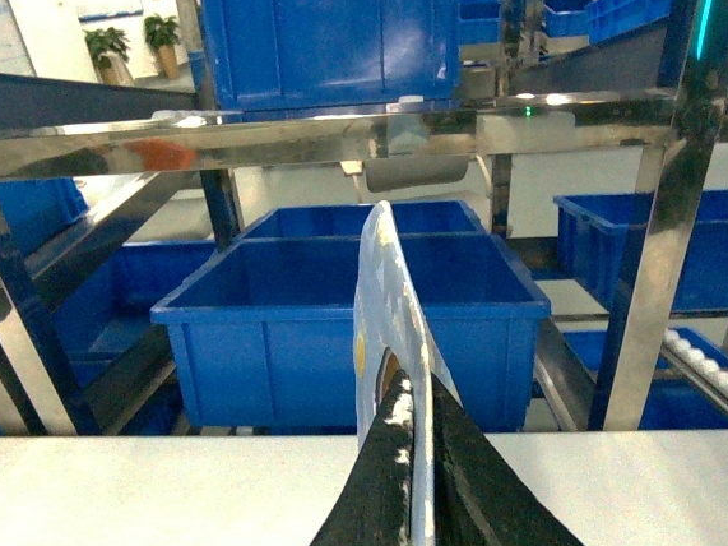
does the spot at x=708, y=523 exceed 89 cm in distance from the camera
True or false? false
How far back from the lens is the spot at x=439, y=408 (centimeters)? 8.3 cm
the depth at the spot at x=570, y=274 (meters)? 1.121 m
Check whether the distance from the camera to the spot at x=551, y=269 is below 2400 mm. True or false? true
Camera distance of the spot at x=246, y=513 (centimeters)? 50.0 cm
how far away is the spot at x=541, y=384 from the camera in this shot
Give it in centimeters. 79.0 cm
